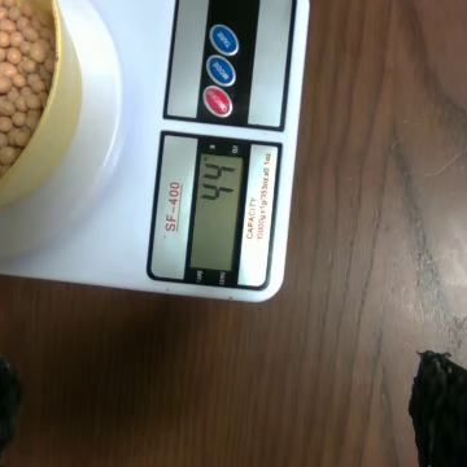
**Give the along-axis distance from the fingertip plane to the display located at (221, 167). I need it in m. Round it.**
0.12

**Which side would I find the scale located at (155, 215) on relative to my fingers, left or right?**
left

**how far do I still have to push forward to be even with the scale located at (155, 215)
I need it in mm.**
108

